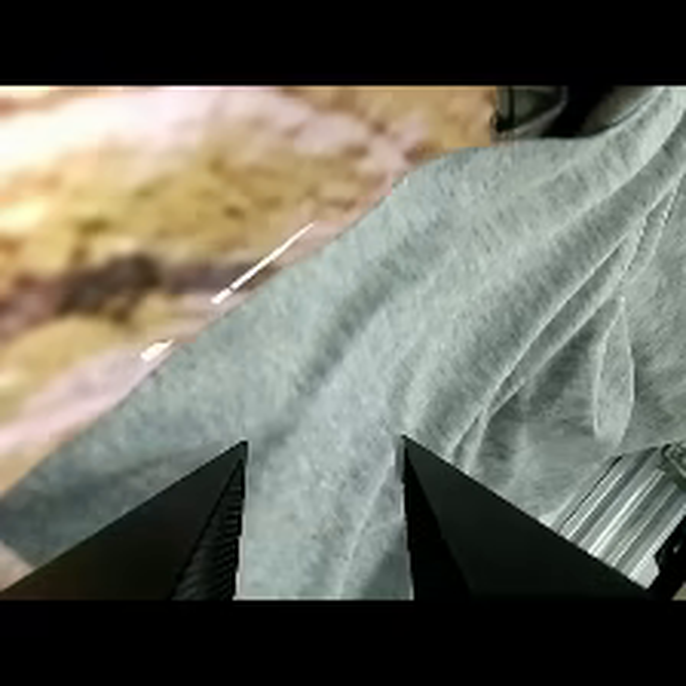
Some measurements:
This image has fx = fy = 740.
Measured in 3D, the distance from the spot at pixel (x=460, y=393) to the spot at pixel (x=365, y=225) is 9.1 cm.
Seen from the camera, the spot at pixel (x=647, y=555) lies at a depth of 52.4 cm.
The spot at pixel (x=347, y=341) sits 20.5 cm from the camera.
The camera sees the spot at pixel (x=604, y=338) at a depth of 31.3 cm.
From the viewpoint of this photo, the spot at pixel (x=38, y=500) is 15.9 cm away.
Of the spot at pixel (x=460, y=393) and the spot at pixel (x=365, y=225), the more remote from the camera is the spot at pixel (x=460, y=393).
